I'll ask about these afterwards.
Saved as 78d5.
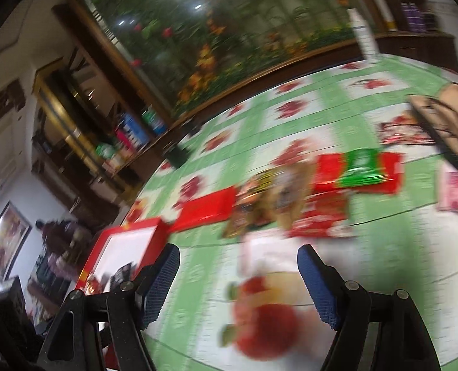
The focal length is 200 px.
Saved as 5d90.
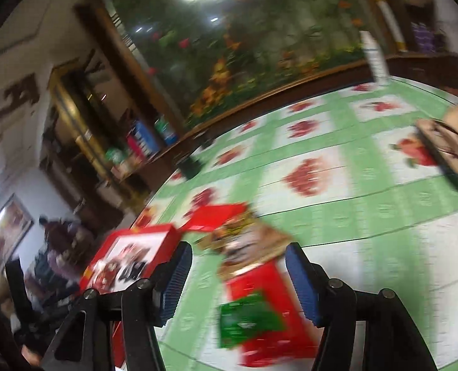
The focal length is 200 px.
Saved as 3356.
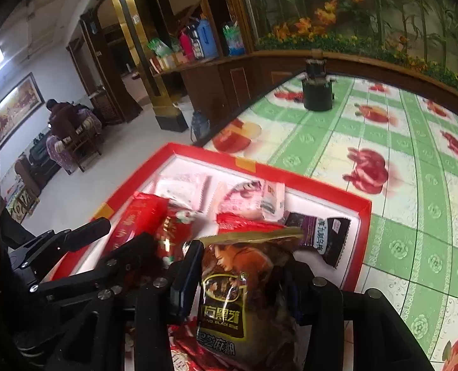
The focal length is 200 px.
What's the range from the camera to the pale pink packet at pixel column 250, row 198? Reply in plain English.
About 0.17m from the camera.

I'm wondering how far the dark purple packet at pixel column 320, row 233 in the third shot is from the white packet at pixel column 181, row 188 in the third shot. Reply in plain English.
Around 0.16m.

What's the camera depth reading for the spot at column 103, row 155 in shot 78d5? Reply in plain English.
Depth: 1.82m.

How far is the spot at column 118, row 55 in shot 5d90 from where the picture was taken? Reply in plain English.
That's 1.32m.

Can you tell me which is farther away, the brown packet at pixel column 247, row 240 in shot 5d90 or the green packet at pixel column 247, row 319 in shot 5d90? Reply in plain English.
The brown packet is farther.

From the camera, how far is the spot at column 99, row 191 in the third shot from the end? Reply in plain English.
It's roughly 3.44m from the lens.

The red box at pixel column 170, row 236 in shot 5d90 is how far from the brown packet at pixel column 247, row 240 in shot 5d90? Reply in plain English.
Just about 0.17m.

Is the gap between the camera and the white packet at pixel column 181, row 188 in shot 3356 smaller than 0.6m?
yes

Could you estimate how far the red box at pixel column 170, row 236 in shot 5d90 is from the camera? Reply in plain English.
I'd say 0.30m.

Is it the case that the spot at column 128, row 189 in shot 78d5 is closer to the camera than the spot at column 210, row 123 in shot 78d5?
no

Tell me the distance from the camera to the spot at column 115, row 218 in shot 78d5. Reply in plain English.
Maybe 3.49m.

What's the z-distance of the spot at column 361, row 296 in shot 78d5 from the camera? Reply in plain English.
It's 0.06m away.

